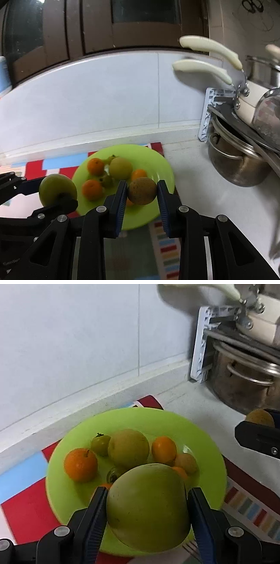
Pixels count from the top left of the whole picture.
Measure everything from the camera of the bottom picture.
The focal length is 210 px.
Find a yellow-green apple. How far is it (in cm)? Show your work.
Position in the image: (129, 447)
Opposite edges: (107, 449), (149, 449)
Size in pixels = 149 − 107 = 42 px
Actual size ≈ 4.9 cm
Depth = focal length × actual size / size in pixels = 210 × 4.9 / 42 = 24.5 cm
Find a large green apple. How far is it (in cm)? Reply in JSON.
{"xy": [147, 507], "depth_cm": 9.1}
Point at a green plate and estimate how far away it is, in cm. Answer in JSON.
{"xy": [205, 446], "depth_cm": 27.5}
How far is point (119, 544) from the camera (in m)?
0.18
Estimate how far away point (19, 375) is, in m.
0.21
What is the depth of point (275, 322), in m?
0.25
